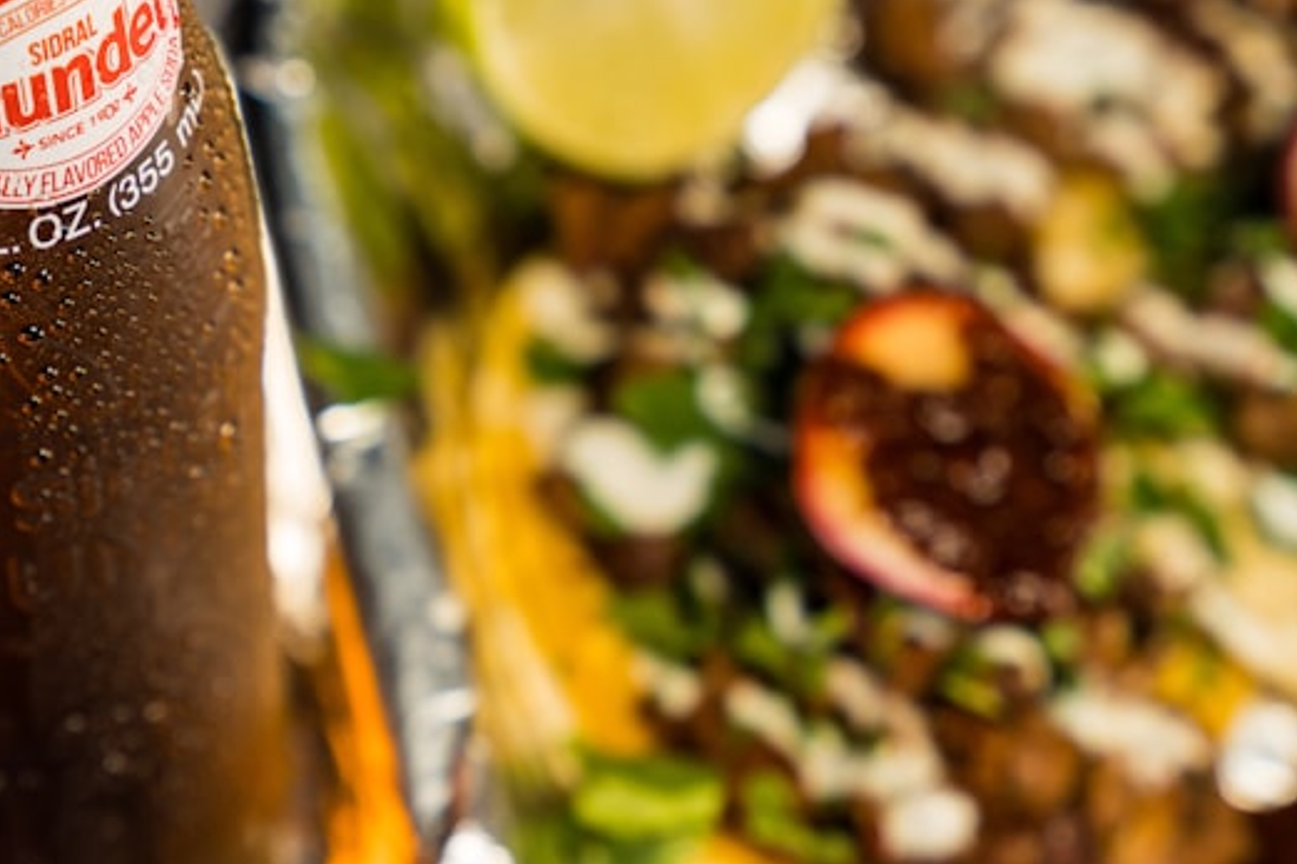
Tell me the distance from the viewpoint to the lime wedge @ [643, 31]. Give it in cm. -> 54.3
